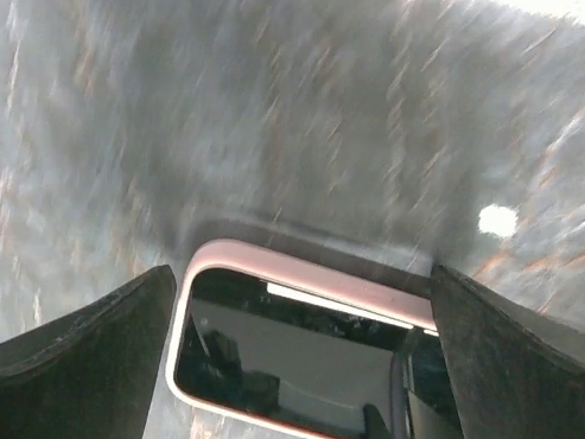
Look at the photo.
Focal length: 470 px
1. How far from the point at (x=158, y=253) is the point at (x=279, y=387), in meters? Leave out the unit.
0.066
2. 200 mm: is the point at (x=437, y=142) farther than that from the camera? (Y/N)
N
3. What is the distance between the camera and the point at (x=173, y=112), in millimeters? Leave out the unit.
134
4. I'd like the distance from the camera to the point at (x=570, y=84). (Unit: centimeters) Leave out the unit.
11.5
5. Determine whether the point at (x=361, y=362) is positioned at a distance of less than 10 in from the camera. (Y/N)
Y
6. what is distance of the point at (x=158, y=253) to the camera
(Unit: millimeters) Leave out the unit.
161
